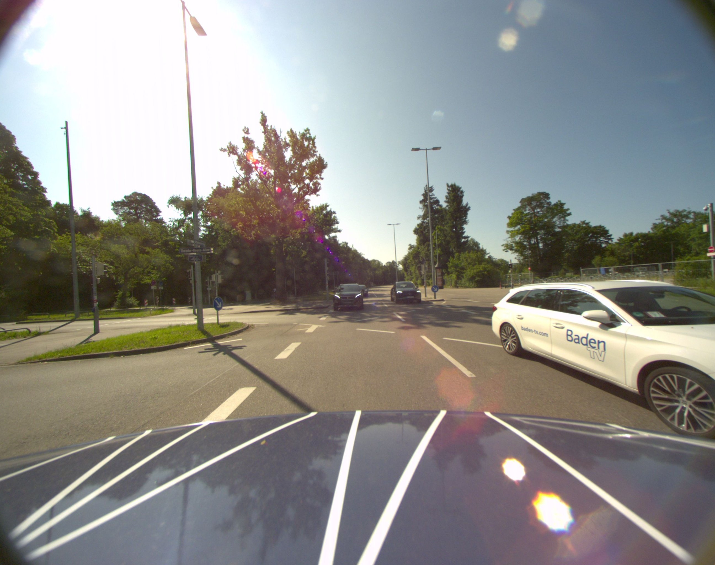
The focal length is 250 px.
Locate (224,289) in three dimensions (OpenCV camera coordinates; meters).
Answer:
(-19.59, 0.62, 36.64)

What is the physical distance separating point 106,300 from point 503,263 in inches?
3540

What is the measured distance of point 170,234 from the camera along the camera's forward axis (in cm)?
4569

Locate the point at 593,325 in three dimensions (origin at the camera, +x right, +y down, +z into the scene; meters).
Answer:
(3.25, 0.56, 3.48)

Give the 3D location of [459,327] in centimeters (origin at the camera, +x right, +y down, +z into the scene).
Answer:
(356, 148, 889)

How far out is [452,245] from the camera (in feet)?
195

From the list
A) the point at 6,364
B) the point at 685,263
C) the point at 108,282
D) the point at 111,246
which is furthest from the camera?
the point at 108,282

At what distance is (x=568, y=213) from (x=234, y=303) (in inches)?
2891

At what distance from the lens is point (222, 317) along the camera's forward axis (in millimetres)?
16276

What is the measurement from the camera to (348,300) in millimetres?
14413

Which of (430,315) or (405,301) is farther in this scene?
(405,301)

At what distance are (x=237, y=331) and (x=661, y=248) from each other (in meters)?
123

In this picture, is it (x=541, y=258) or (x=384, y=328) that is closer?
(x=384, y=328)

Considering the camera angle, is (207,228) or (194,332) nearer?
(194,332)

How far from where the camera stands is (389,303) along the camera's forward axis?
20.1m

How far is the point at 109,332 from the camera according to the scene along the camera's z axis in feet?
40.2

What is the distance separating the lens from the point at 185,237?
134ft

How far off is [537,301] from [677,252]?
408 ft

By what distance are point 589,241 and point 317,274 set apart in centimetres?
8251

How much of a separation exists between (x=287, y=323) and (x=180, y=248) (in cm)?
3377

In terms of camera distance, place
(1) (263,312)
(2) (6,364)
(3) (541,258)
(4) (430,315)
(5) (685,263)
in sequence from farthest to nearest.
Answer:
1. (3) (541,258)
2. (5) (685,263)
3. (1) (263,312)
4. (4) (430,315)
5. (2) (6,364)

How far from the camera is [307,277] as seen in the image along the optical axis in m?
56.2

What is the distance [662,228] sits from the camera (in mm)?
79418
